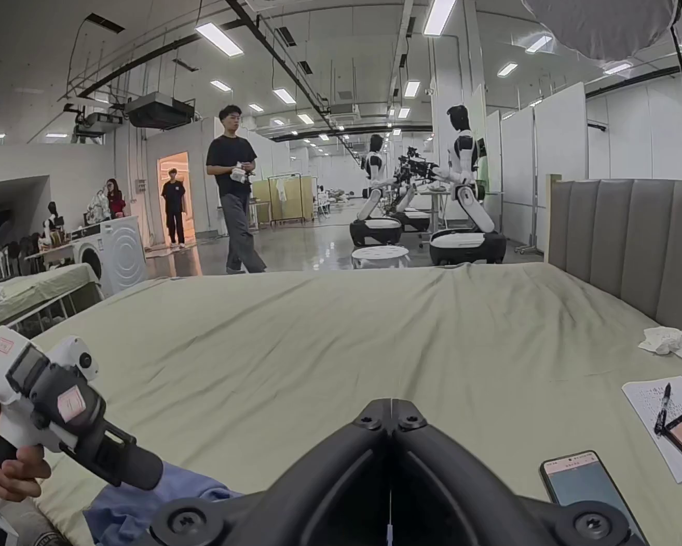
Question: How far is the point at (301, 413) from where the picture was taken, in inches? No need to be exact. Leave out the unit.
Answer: 16

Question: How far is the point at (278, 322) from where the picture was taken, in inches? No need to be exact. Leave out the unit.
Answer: 29

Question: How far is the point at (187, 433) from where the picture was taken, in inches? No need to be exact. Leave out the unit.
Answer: 14

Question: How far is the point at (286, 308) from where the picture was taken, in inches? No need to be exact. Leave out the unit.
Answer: 33

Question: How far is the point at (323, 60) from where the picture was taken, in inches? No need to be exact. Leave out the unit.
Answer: 278

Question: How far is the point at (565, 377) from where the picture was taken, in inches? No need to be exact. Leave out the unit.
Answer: 14

